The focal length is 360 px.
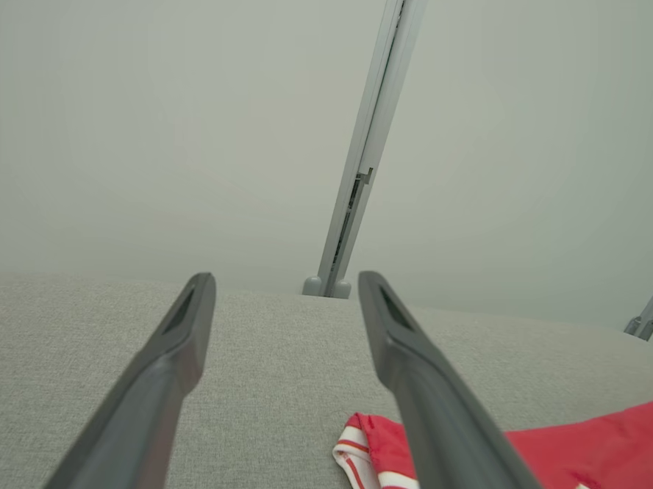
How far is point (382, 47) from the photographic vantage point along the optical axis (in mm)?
689

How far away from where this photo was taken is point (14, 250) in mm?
667

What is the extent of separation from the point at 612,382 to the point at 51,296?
663 mm

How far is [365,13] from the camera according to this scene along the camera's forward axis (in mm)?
659

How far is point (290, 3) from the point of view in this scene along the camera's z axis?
24.62 inches

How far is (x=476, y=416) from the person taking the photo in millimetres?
64

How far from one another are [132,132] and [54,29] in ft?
0.644

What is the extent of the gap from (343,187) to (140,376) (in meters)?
0.724

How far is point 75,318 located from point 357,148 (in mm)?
589

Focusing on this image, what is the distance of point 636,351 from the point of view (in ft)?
1.912

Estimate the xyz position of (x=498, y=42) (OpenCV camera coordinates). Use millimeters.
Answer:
(334, -395, 729)

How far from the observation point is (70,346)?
286 mm

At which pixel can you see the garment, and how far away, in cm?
[597, 454], 28.4 cm

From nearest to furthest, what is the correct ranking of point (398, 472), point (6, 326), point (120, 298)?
point (398, 472), point (6, 326), point (120, 298)

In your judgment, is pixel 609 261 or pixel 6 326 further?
pixel 609 261

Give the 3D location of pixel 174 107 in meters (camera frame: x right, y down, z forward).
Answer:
(-0.277, -0.252, 0.642)

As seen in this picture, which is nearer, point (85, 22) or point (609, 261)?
point (85, 22)

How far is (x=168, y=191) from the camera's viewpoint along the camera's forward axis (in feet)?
2.274
